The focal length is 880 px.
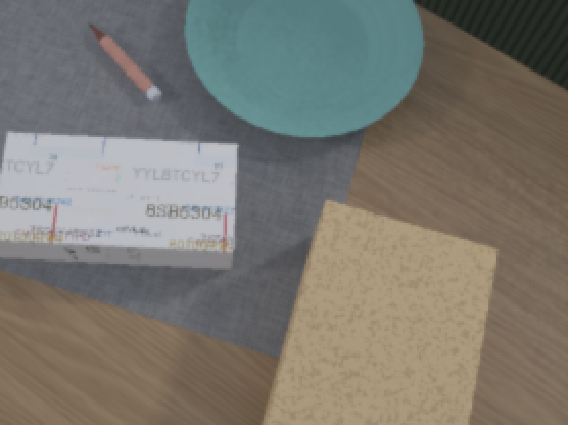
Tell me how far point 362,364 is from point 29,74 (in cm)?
35.6

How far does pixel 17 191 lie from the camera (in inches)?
24.68

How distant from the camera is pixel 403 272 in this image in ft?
1.963

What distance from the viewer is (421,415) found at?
22.21 inches

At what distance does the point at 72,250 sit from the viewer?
62.8cm

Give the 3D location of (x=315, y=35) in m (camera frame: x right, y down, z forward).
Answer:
(0.027, -0.150, 0.742)

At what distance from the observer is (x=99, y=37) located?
2.350 ft

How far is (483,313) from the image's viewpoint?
1.946 feet

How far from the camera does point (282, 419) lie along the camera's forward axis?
55.4 centimetres

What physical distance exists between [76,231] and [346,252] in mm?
189

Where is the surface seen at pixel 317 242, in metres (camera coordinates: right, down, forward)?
(0.022, 0.020, 0.600)

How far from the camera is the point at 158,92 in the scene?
0.700 m

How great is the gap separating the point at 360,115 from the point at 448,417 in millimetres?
248
